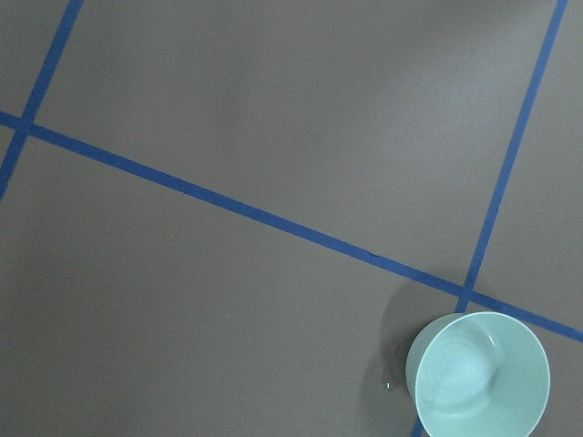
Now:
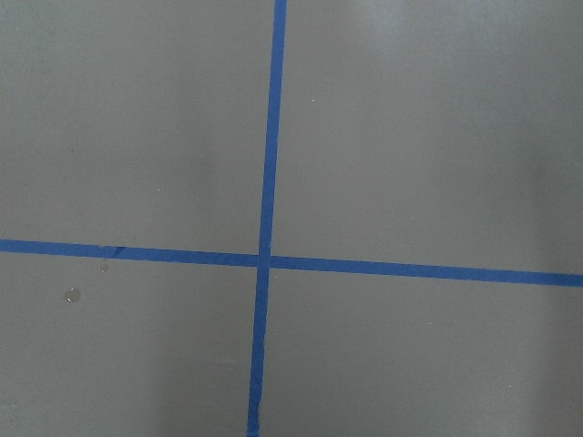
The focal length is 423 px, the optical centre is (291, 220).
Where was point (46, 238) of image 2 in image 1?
out of view
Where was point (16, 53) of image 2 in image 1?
out of view
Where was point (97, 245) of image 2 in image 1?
out of view
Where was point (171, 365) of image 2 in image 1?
out of view
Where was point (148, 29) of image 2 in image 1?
out of view
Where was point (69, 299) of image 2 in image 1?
out of view
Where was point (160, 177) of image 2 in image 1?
out of view
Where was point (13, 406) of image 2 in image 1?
out of view
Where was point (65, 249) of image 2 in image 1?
out of view
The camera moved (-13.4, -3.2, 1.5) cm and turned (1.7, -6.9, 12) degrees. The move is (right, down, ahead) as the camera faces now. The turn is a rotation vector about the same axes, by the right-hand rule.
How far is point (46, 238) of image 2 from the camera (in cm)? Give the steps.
Match in image 1: out of view, so can't triangulate
Depth by eye ≈ 34.5 cm
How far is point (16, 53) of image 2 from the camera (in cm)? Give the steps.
Match in image 1: out of view, so can't triangulate
Depth by eye ≈ 35.4 cm
